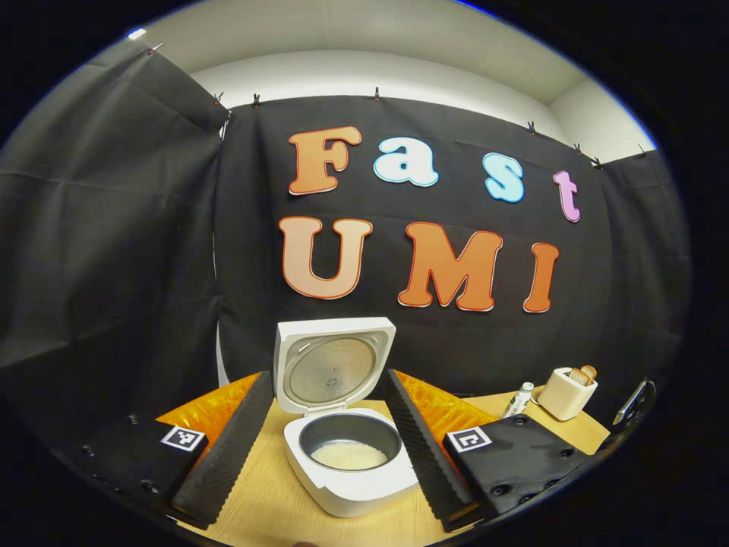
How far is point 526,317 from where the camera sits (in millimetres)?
810

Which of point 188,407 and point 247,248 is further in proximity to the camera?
point 247,248

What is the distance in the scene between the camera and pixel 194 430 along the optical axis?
6.4cm

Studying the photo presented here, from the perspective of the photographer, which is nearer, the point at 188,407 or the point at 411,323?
the point at 188,407

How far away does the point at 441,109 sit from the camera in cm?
78.7

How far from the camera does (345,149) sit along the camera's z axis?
0.798 m

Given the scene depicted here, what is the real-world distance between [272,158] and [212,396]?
3.144 feet

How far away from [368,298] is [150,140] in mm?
957

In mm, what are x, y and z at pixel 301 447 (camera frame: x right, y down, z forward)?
(-105, 380, 341)

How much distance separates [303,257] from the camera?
82.9 cm

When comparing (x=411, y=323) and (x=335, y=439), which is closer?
(x=335, y=439)

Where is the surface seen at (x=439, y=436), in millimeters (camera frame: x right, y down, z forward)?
(35, 78, 78)

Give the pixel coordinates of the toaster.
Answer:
(567, 390)

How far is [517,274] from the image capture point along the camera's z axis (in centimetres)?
80.4

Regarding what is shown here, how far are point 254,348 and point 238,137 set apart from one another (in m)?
1.035

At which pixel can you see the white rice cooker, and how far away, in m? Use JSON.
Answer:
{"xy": [346, 456], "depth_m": 0.415}

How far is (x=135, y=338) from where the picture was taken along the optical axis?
1.363 feet

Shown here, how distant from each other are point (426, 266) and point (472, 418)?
2.431 feet

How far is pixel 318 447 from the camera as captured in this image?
1.398ft
